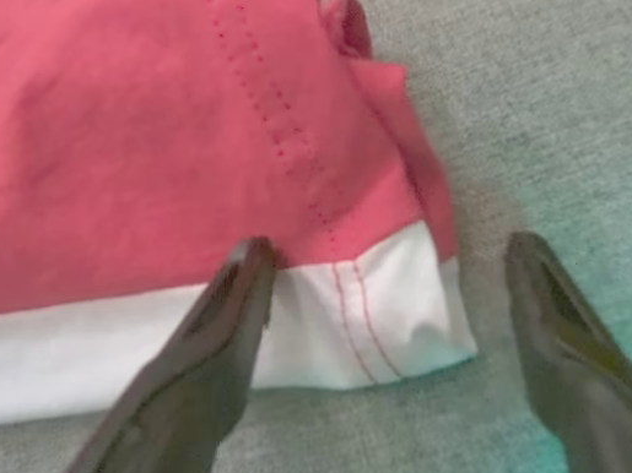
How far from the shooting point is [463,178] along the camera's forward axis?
10.3 cm

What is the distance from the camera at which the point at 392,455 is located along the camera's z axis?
88 millimetres

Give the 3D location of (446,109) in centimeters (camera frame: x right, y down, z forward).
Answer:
(2.4, -2.4, 11.1)

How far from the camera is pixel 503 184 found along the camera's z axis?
0.099 m

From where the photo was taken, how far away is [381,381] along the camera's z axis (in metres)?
0.092

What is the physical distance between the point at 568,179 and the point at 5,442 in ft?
0.368

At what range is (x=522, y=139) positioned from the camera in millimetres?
101

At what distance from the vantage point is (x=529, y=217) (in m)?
0.094

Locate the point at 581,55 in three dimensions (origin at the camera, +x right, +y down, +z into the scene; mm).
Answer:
(48, -33, 103)

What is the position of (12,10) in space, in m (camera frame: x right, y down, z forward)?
(-0.077, -0.058, 0.159)

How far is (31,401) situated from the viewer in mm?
116

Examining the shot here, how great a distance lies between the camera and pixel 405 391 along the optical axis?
0.091 meters

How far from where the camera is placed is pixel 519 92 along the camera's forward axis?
106 millimetres
